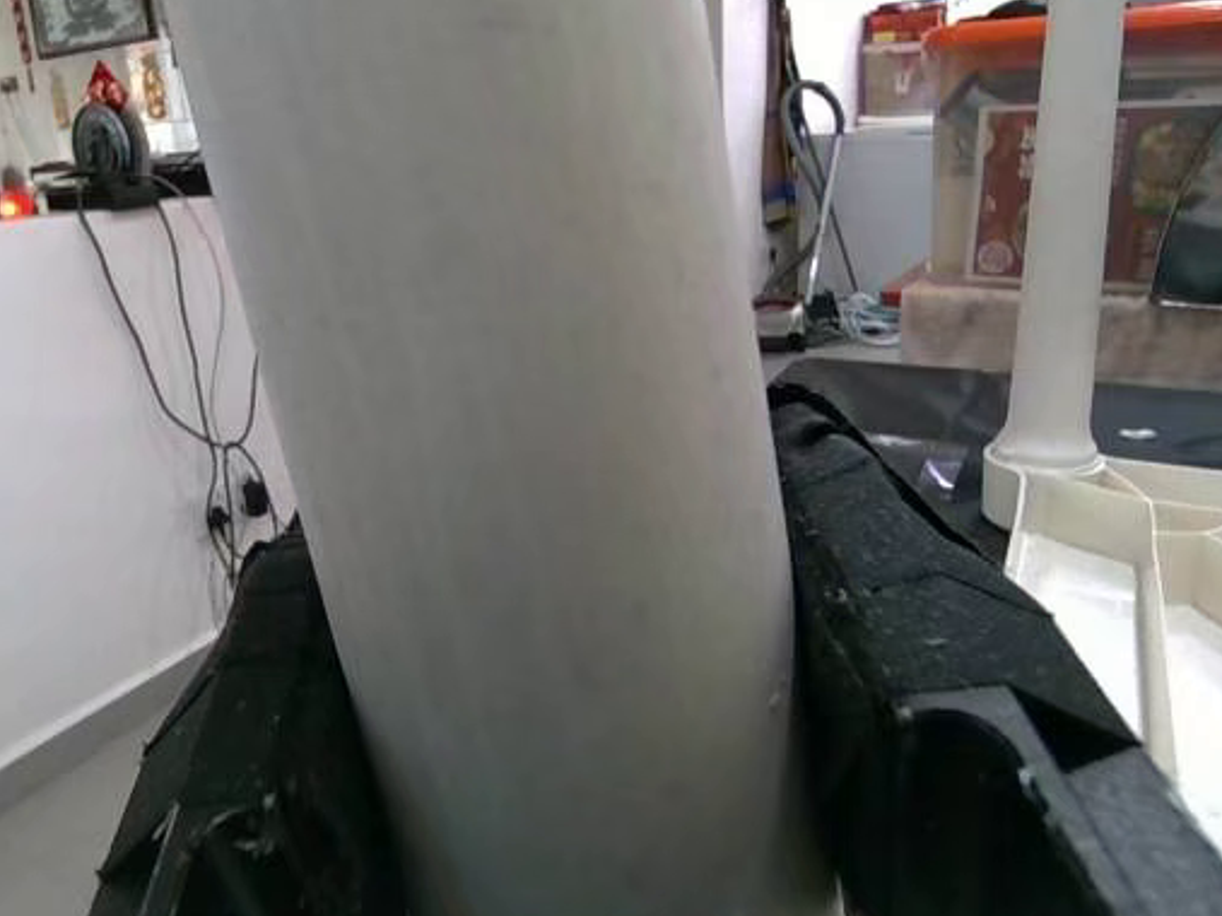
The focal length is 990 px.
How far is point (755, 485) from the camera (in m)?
0.061
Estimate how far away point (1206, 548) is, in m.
0.411
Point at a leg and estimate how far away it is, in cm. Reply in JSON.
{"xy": [502, 292], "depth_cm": 5.5}
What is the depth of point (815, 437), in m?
0.080
